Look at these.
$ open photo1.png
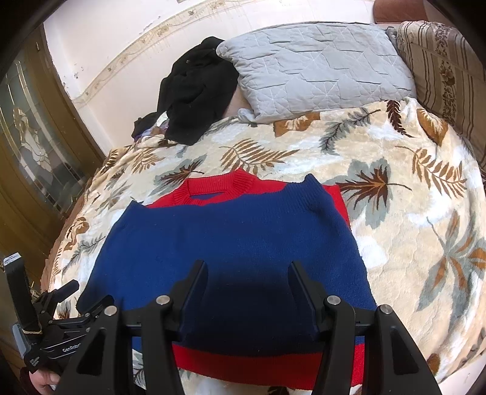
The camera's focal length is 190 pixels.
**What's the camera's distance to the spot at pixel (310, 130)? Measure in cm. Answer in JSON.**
{"value_cm": 36.7}

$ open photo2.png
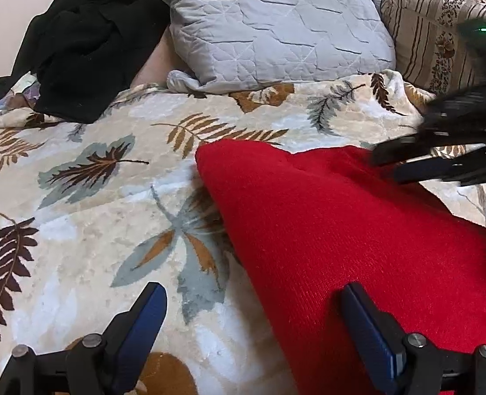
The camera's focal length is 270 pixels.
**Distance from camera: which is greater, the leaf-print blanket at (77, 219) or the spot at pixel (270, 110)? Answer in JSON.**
{"value": "spot at pixel (270, 110)"}

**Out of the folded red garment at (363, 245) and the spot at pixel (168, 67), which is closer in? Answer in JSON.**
{"value": "folded red garment at (363, 245)"}

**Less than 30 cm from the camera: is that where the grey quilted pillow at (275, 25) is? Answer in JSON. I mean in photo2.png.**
{"value": false}

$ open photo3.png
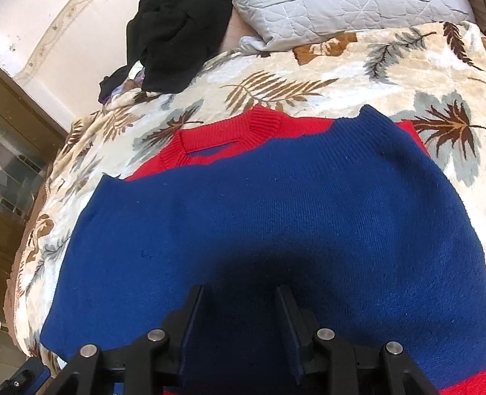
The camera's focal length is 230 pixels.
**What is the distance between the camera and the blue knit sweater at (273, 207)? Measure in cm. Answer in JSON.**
{"value_cm": 14.6}

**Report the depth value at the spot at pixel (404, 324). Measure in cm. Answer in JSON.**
{"value_cm": 7.9}

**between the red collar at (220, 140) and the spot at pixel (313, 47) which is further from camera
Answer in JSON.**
{"value": "spot at pixel (313, 47)"}

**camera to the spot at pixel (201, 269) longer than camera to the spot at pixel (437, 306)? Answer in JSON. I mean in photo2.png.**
{"value": true}

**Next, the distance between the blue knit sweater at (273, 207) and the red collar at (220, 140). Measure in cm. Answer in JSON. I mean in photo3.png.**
{"value_cm": 14.2}

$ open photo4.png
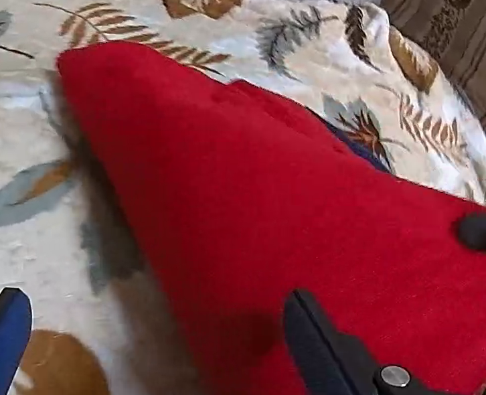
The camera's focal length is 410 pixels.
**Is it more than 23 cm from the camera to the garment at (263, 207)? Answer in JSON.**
{"value": false}

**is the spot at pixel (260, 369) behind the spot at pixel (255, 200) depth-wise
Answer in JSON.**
{"value": false}

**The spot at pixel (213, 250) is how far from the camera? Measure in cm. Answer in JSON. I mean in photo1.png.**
{"value_cm": 19.2}

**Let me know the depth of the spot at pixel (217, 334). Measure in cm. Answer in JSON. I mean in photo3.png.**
{"value_cm": 10.8}

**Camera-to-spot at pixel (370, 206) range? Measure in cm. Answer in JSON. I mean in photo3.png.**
{"value_cm": 12.5}

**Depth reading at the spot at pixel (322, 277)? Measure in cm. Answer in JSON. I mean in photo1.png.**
{"value_cm": 14.3}

